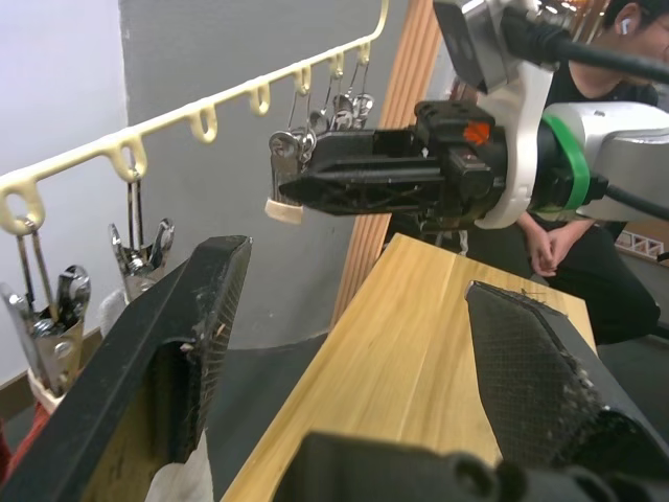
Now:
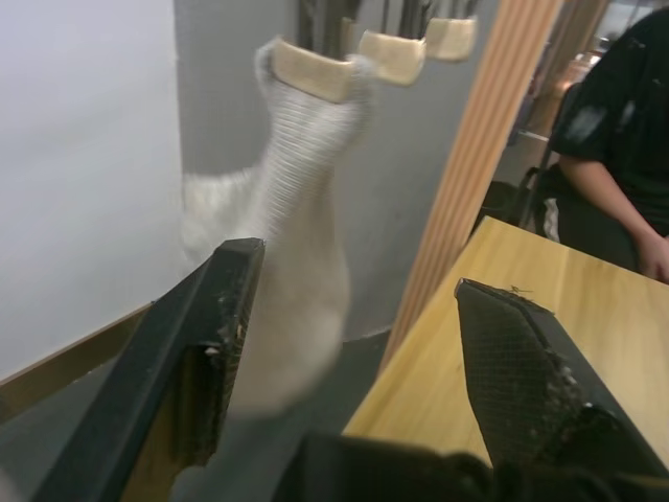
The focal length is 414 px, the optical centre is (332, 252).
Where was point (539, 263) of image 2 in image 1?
[433, 267]
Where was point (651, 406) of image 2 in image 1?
hidden
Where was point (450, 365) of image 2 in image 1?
[367, 343]
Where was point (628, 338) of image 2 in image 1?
hidden
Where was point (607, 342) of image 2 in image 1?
hidden
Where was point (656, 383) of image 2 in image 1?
hidden
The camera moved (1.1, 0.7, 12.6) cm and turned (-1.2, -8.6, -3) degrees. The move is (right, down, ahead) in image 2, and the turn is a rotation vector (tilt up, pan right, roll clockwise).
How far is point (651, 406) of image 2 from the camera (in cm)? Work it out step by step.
In image 1: hidden, so can't triangulate
Depth by eye: about 28.2 cm
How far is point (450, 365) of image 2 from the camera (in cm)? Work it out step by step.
In image 1: (367, 343)
Lens distortion: small
With the camera's turn undone = (367, 343) rotated by (1.2, 8.6, 3) degrees = (426, 339)
Parallax in y = 339 - 365 = -26 px
Pixels from centre = 339 - 252 = 87 px
Depth = (focal length * move down - pixels from centre * move ahead) / parallax = (414 * 0.7 - 87 * 12.6) / (-26) = (289.8 - 1096.2) / (-26) = -806.4 / (-26) = 31.0 cm
